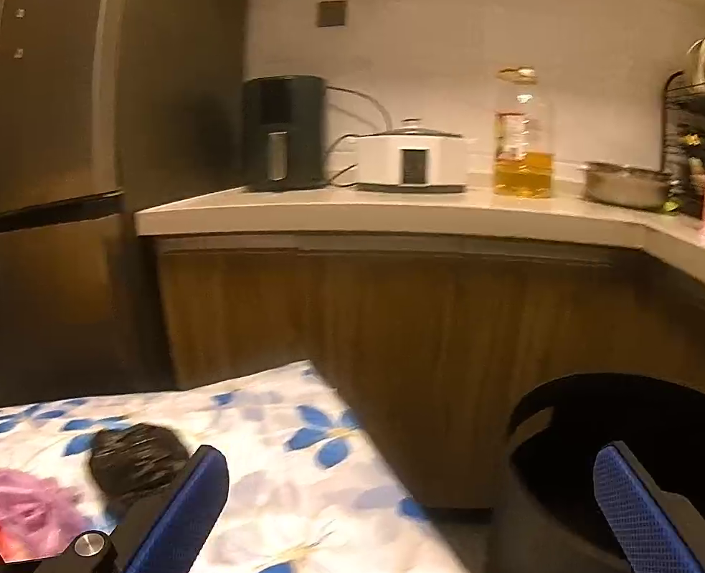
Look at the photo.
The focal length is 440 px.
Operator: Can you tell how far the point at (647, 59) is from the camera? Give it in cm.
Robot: 102.4
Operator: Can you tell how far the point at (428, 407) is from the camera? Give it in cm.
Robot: 85.6
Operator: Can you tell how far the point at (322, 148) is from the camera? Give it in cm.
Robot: 111.2
